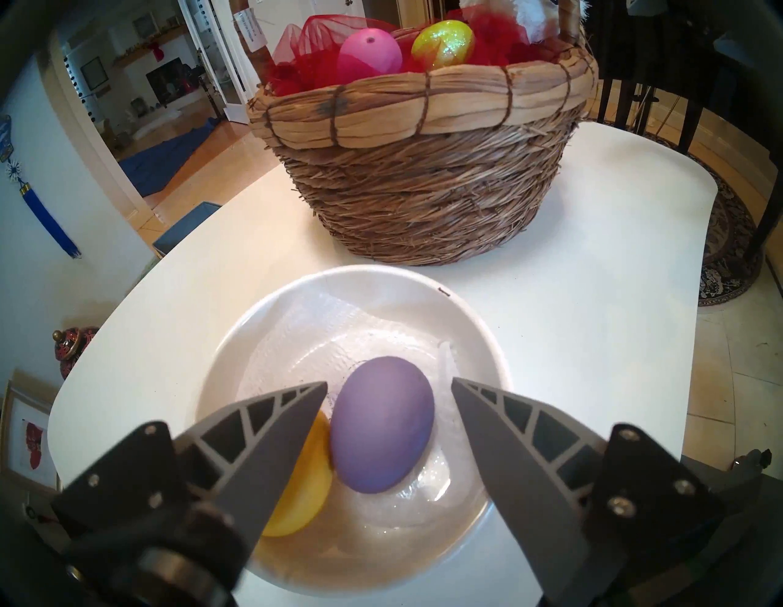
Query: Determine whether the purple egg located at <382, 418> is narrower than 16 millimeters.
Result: no
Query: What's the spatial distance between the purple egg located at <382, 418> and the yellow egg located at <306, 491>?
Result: 39 millimeters
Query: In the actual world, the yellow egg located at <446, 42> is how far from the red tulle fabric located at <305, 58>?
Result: 104 millimeters
